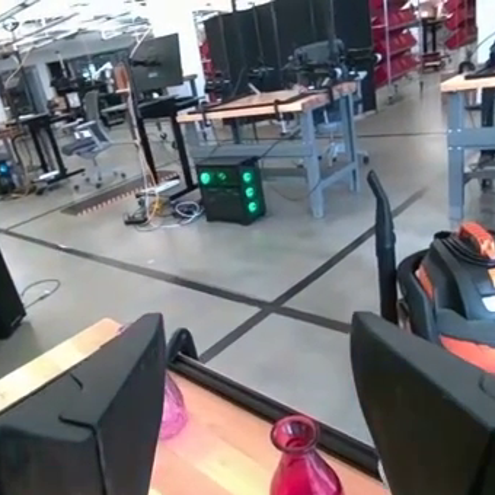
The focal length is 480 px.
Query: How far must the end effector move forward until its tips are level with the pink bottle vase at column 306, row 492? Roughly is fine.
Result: Looks like 23 centimetres.
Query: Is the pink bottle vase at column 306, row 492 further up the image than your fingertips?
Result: No.
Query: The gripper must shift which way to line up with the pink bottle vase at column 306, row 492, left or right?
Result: Should be right.
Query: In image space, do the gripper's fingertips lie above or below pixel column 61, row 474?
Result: The gripper's fingertips appear above pixel column 61, row 474 in the picture.
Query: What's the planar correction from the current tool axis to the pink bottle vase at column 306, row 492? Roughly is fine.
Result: It's 8 centimetres to the right and 29 centimetres down in the gripper's frame.
